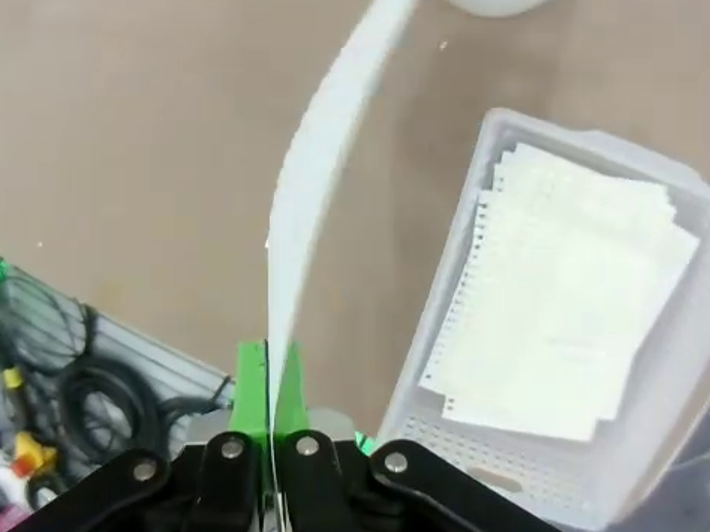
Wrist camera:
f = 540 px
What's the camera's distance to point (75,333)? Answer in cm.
roughly 77 cm
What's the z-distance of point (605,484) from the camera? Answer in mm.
roughly 425 mm
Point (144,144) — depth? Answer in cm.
roughly 48 cm
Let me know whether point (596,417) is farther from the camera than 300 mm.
yep
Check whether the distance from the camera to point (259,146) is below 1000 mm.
yep
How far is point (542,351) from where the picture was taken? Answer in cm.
roughly 44 cm
